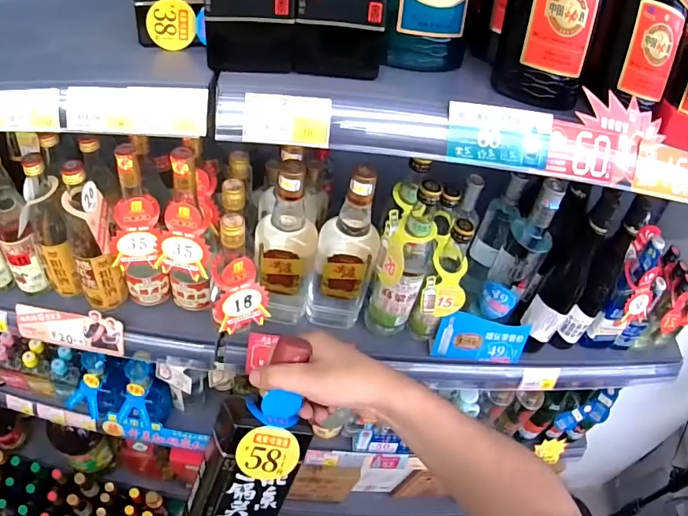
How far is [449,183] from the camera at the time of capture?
0.663 meters

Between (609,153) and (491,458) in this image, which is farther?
(609,153)

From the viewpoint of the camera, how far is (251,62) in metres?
0.396

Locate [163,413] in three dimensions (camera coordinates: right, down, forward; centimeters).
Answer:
(-34.5, 31.7, 88.6)

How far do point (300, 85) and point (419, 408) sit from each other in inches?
11.29

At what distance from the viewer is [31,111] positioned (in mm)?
362

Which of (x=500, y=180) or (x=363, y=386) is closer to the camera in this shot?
(x=363, y=386)

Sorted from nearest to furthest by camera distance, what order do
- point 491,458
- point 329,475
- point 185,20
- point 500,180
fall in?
1. point 491,458
2. point 185,20
3. point 500,180
4. point 329,475

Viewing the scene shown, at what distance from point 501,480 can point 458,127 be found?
0.297 m

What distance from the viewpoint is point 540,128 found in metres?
0.414

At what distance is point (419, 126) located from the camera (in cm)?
40.5

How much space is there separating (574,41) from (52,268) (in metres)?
0.713

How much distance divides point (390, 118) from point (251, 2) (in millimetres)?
150

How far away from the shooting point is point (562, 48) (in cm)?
39.8

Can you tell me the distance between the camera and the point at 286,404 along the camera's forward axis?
15.56 inches

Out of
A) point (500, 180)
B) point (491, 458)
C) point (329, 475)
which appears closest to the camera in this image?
point (491, 458)

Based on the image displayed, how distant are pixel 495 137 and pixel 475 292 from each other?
0.402 m

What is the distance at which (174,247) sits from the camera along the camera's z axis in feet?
1.932

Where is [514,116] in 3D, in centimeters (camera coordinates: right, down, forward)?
(16.1, -12.1, 40.9)

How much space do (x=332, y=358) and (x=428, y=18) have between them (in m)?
0.315

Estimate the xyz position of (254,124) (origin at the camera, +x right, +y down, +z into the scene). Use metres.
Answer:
(-0.072, -0.111, 0.386)

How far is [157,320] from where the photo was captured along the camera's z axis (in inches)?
27.00
